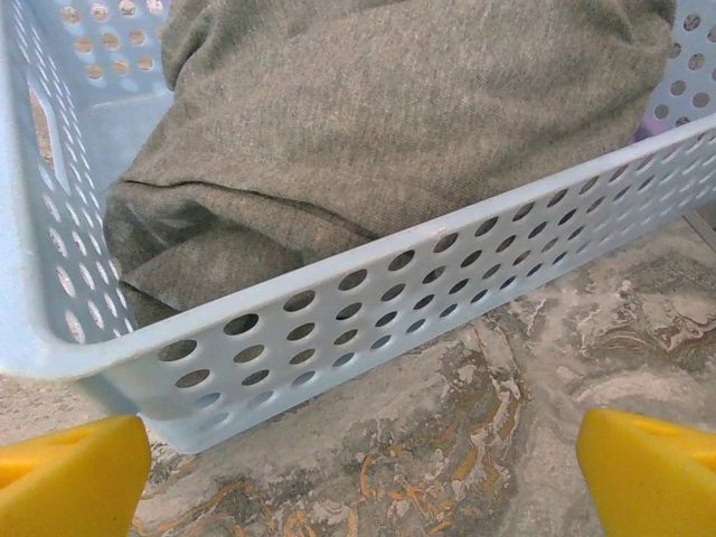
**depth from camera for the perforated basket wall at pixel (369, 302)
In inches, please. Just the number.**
4.8

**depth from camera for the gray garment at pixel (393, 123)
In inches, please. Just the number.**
5.0

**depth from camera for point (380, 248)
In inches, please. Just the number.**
4.2

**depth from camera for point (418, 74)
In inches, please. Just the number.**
5.0

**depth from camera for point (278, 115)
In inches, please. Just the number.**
5.3

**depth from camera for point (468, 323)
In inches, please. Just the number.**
7.4

